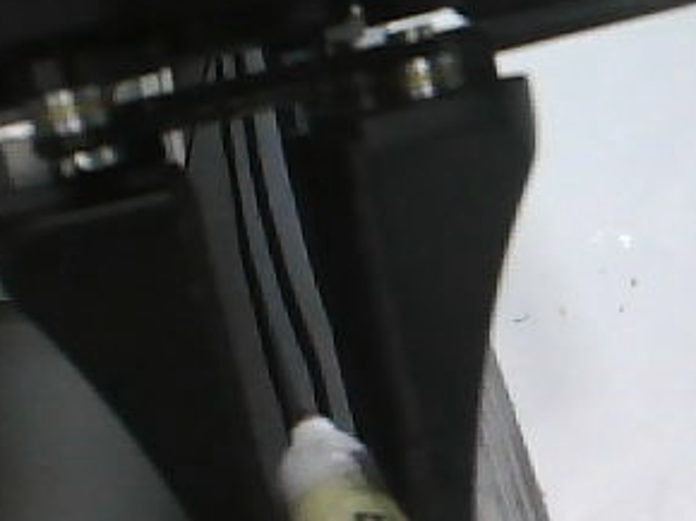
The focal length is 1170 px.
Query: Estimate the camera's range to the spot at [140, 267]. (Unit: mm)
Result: 134mm
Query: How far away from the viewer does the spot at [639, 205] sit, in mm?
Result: 321mm
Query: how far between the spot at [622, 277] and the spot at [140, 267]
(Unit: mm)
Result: 205mm
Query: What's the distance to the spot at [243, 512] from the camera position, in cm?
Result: 14.4cm
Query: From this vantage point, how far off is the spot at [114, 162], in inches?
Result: 5.4in
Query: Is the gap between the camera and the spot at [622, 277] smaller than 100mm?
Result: no
